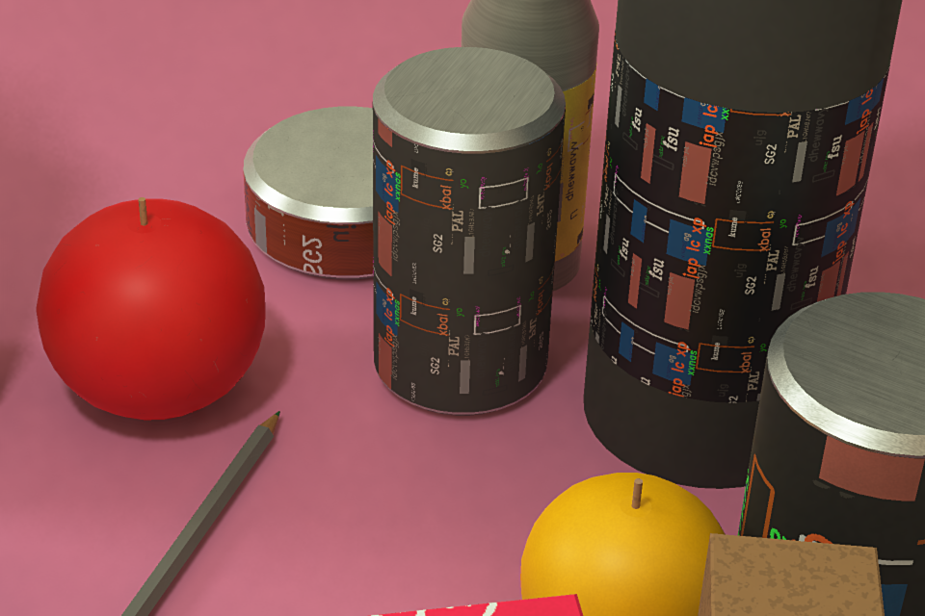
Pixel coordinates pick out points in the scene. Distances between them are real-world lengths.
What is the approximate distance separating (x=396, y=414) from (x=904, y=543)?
0.21m

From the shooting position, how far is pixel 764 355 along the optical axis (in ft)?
2.01

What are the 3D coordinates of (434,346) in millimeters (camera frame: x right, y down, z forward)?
(-10, 14, 653)

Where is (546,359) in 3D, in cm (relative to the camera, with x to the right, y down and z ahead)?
(3.2, 1.9, 68.7)

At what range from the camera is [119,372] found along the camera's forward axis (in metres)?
0.63

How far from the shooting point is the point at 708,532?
1.816ft

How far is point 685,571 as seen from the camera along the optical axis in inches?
21.32

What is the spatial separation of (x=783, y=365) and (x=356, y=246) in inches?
9.50

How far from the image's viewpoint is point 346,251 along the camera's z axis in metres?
0.73

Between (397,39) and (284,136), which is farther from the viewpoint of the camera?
(397,39)

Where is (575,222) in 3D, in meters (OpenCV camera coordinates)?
(0.045, -0.034, 0.727)

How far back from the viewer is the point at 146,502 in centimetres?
63.5

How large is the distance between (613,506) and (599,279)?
0.11m

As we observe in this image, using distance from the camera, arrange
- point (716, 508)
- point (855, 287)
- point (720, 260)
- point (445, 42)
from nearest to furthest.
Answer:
point (720, 260) → point (716, 508) → point (855, 287) → point (445, 42)

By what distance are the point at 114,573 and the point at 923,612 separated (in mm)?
260

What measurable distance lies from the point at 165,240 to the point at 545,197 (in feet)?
0.43

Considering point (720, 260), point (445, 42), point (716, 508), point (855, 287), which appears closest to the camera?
point (720, 260)

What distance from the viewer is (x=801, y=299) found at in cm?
60.4

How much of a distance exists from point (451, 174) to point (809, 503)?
0.16 meters

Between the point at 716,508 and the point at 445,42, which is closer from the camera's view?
the point at 716,508

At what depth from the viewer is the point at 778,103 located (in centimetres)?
55.2

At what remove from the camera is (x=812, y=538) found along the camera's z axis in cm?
53.6
